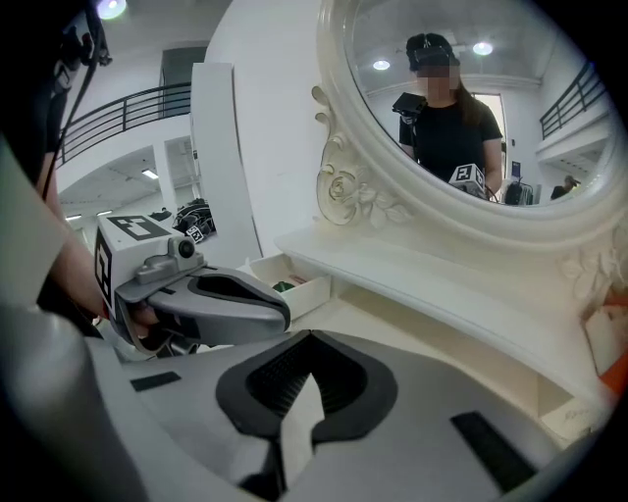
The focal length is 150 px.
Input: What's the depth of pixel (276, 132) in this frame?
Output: 42.3 cm.
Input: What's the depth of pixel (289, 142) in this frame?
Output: 39.2 cm.
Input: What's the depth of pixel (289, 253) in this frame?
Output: 27.2 cm.
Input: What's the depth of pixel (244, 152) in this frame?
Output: 69.5 cm.
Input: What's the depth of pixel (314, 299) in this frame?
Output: 24.2 cm.
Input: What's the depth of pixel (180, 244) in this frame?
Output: 11.0 cm.
